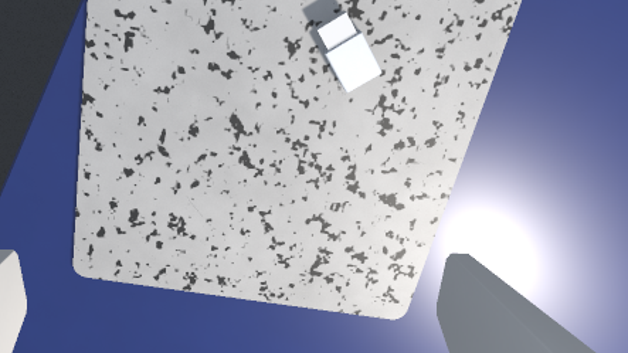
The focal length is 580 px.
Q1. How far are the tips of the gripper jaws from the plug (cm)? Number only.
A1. 28.7

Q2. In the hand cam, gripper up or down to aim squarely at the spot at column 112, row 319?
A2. down

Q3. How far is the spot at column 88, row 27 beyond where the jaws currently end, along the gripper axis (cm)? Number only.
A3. 29.2

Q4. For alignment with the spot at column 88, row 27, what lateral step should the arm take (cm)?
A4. left by 9.3

